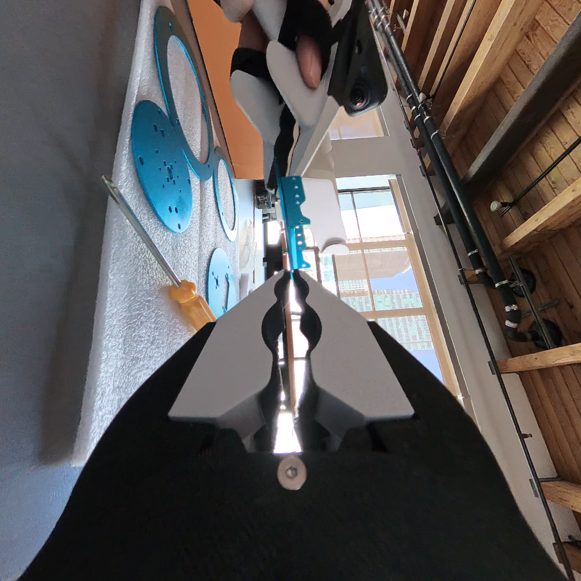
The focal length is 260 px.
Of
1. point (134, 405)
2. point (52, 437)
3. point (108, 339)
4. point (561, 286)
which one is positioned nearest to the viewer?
point (134, 405)

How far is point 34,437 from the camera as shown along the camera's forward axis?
8.2cm

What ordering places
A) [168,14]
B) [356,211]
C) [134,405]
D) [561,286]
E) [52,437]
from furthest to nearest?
[356,211] > [561,286] > [168,14] > [52,437] > [134,405]

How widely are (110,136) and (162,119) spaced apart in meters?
0.06

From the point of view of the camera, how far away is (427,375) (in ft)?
0.24

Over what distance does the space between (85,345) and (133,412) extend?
2.31 inches

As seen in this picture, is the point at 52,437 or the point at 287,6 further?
the point at 287,6

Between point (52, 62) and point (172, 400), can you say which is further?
point (52, 62)

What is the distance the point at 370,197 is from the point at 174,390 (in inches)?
203.59

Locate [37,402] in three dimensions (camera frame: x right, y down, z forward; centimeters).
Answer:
(-8.2, 3.7, 8.4)

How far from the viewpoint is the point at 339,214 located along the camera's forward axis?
0.56 meters

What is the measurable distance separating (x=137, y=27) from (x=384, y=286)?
4.13 meters

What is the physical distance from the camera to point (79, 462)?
0.09 metres

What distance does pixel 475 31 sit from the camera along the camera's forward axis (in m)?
3.25

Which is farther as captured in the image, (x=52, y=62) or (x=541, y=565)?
(x=52, y=62)

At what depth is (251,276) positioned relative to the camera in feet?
1.91

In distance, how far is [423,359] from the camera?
11.455 feet

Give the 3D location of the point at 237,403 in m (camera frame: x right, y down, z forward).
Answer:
(-0.014, 0.030, 0.067)

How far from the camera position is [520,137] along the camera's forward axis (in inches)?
106.43

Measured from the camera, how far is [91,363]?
0.11m

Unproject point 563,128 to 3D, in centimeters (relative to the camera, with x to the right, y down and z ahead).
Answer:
(261.6, -154.1, 240.5)

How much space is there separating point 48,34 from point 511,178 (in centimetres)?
420.9

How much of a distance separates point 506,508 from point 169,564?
6.0cm
